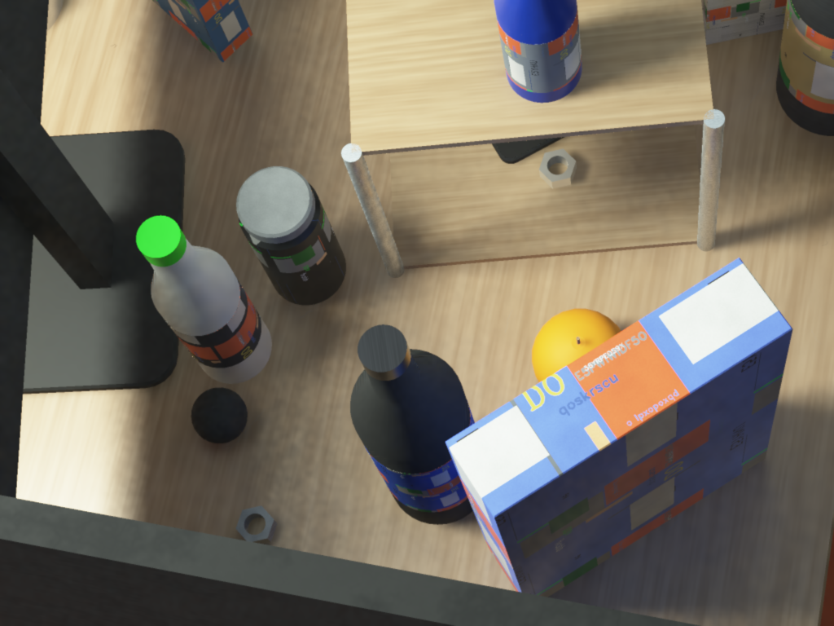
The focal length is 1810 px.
Q1. Could you work out the distance between the nut at (x=248, y=517) and the jar at (x=291, y=235)? Measure in centimetres. Roughly is fine. Spell it out.
A1. Twenty-two centimetres.

Q2. Tell me the distance between the bottle at (x=411, y=424) and the ball at (x=219, y=415). Measure in centimetres. Roughly is fine. Spell it out.
A2. Twenty-five centimetres.

Q3. Camera distance of the ball at (x=219, y=415)? Measure in centimetres. Roughly is fine. Spell it out.
A3. One hundred thirty-six centimetres.

Q4. how far between the spot at pixel (x=284, y=220) and the spot at pixel (x=761, y=412)
Measure in centimetres. Roughly is fine. Spell it out.
A4. Thirty-six centimetres.

Q5. What distance separates the nut at (x=248, y=517) from the camera? Measure in centimetres. Roughly is fine. Spell it out.
A5. One hundred thirty-six centimetres.

Q6. Give me the direct distance from the spot at pixel (x=628, y=453) to the spot at pixel (x=673, y=47). Measure in centimetres. Roughly is fine. Spell it out.
A6. Twenty-nine centimetres.

Q7. Quick one: depth of the spot at pixel (x=761, y=412)? Measure in centimetres. Roughly is fine. Spell it out.
A7. One hundred twenty centimetres.

